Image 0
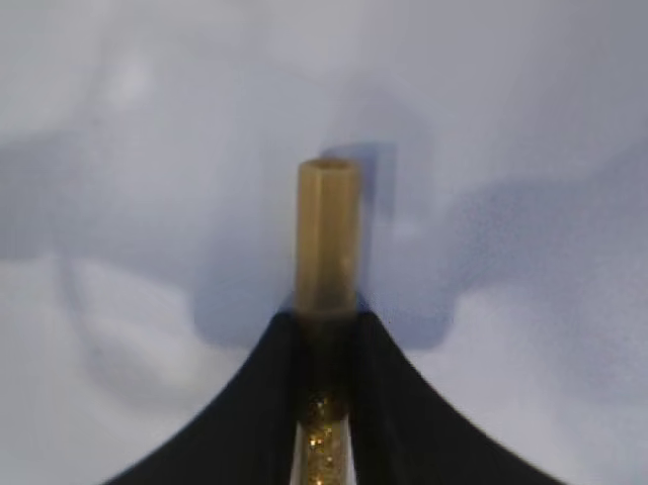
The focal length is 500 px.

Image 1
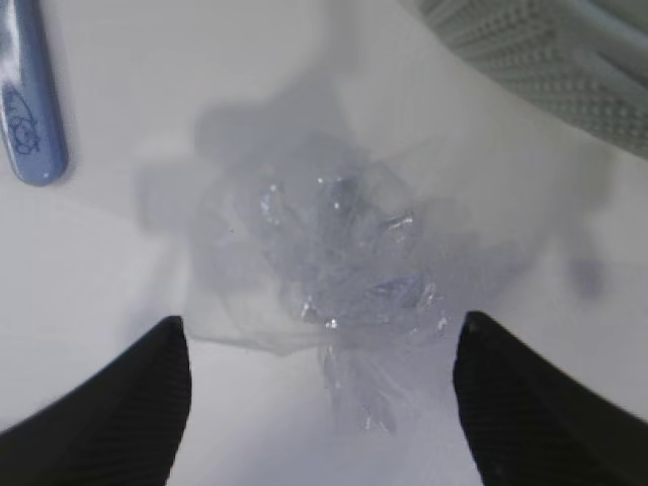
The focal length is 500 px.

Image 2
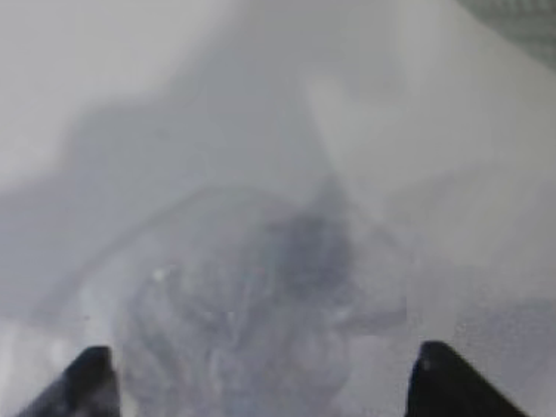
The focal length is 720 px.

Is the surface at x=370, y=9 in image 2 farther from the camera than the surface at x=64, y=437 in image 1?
Yes
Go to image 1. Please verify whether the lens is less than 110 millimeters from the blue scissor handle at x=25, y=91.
No
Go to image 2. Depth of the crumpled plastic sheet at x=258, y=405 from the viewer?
126 millimeters
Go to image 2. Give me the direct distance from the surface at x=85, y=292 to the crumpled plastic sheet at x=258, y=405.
39 millimeters
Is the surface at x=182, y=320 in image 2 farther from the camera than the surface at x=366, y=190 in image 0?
Yes
